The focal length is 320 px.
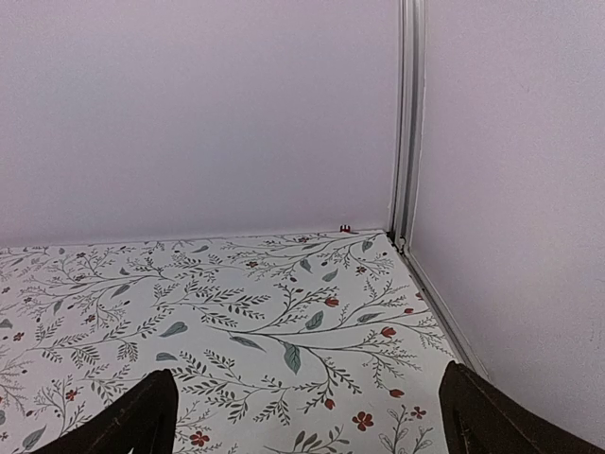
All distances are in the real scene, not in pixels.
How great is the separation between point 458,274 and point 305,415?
0.242 meters

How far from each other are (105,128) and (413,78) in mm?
471

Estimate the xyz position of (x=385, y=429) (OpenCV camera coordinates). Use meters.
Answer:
(0.062, 0.156, 0.207)

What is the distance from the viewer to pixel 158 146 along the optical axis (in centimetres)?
44.7

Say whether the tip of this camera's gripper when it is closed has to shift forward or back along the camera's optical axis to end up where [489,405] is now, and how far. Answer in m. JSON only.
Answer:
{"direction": "back", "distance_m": 0.032}

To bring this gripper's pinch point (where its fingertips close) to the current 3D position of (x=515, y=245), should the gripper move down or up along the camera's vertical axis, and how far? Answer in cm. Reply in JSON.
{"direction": "up", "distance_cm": 3.5}

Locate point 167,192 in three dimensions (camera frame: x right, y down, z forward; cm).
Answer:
(-21.6, -5.3, 48.0)

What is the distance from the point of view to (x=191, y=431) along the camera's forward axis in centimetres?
20.5

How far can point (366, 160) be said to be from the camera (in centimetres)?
48.6

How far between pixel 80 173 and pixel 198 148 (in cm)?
22.1

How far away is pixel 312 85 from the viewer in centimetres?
43.1

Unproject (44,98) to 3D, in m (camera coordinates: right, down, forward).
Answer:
(-0.429, -0.210, 0.385)

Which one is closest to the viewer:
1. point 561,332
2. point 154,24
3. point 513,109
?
point 561,332

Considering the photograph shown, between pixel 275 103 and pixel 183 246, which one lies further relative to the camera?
pixel 183 246

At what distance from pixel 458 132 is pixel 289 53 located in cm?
25.1

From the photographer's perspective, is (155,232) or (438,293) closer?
(438,293)

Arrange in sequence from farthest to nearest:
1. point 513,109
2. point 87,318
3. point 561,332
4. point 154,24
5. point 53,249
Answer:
point 53,249 > point 154,24 > point 87,318 > point 513,109 > point 561,332

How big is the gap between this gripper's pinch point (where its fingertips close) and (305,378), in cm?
18.2

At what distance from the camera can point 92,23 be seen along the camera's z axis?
348mm

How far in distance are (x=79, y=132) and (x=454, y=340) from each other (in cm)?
59.9

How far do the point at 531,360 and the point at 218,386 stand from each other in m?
0.270

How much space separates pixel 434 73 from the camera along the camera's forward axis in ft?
1.220

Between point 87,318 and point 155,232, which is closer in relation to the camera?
point 87,318

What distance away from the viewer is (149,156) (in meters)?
0.452

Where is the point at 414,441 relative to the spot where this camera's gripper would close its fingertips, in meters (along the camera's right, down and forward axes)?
(0.081, 0.109, 0.101)

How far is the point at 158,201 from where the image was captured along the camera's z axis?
485 millimetres

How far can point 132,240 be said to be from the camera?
0.497 meters
